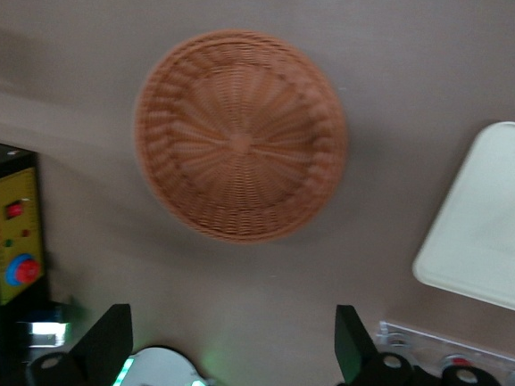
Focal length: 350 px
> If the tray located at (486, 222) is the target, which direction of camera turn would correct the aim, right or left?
right
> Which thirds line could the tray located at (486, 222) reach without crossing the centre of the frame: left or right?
right
